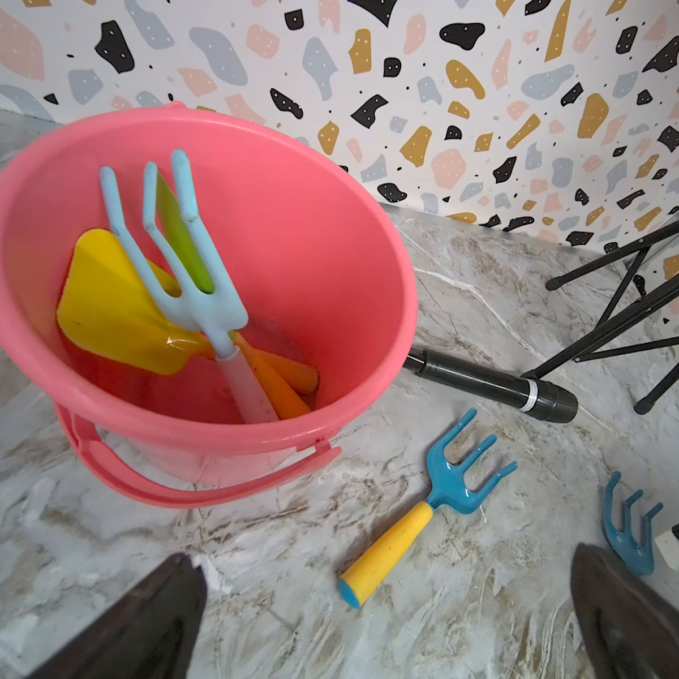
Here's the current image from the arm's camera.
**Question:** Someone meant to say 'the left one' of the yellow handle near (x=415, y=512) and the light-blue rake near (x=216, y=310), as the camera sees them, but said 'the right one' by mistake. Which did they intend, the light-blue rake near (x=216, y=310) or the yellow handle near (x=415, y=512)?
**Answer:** The light-blue rake.

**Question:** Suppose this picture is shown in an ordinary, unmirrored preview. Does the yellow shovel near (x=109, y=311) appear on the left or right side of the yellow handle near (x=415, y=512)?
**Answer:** Left.

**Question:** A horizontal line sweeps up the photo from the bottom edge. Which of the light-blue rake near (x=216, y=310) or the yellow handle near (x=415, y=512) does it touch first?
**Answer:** The yellow handle.

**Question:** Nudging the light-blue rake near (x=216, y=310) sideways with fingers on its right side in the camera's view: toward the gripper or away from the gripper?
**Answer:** Away from the gripper.

